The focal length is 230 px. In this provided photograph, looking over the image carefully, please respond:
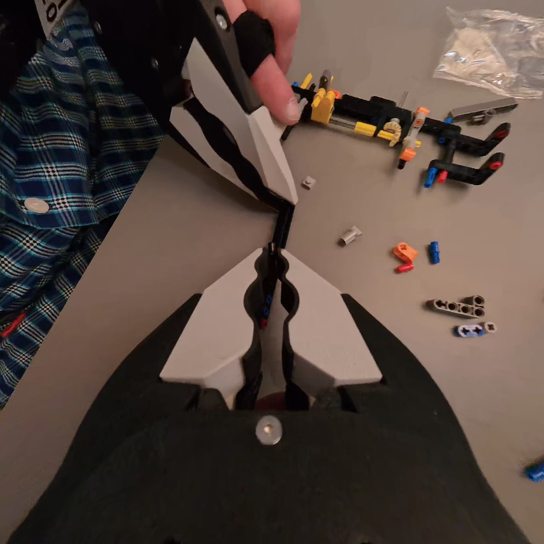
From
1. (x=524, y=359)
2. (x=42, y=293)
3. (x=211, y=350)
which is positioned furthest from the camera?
(x=42, y=293)

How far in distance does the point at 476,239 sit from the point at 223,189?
0.652ft

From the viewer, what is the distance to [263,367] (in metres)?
0.15

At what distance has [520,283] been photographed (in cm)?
15.9

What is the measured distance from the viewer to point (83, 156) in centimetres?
16.7

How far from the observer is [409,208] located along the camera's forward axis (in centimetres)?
17.9

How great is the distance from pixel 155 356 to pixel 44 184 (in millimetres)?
163

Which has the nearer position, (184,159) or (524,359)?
(524,359)

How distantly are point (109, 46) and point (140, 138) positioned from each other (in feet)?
0.33

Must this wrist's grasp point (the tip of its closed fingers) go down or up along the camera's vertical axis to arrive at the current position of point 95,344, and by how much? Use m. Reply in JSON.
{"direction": "down", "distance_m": 0.067}

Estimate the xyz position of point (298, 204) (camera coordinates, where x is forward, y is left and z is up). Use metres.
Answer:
(0.186, -0.022, 0.055)

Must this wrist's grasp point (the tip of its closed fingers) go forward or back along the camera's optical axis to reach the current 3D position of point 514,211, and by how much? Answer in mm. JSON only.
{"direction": "forward", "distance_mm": 20}

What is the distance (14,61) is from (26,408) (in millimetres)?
200

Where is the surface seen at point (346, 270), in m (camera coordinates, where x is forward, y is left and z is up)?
(0.169, -0.055, 0.001)

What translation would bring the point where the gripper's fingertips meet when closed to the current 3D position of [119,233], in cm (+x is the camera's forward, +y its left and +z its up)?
(3.5, 12.6, 1.7)

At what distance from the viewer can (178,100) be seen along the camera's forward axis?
154 millimetres

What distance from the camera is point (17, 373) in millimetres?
198

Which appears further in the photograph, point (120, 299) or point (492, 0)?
point (492, 0)

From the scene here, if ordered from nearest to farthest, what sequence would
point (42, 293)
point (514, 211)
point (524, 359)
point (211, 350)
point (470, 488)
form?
point (470, 488) → point (211, 350) → point (524, 359) → point (514, 211) → point (42, 293)

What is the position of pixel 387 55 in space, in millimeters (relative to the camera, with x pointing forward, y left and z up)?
(223, -113, 212)

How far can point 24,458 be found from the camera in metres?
0.15

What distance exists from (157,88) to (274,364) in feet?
0.64

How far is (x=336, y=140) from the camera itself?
0.20 m

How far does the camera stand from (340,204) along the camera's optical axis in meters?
0.18

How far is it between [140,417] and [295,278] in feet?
0.24

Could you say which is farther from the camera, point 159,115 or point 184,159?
point 184,159

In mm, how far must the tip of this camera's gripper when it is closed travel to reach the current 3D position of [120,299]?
122
